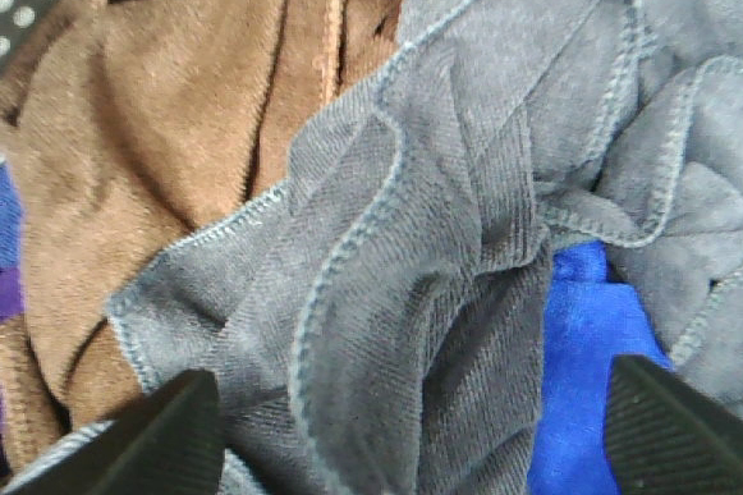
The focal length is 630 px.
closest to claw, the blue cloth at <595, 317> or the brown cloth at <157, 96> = the blue cloth
